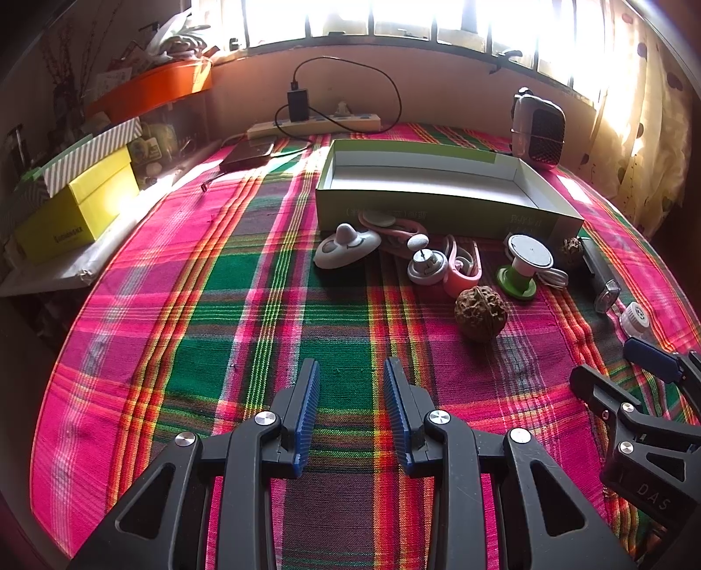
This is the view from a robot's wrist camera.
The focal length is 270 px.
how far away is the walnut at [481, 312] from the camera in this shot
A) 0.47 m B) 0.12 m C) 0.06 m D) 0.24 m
B

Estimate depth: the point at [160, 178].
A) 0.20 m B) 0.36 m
B

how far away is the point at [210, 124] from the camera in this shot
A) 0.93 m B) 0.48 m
B

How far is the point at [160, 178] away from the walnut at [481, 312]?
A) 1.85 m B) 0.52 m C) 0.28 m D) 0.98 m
B

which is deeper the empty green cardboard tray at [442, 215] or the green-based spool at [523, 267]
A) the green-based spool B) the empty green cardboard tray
B

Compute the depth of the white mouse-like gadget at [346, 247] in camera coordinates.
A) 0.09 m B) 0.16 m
B

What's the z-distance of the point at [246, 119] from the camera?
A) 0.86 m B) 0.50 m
B

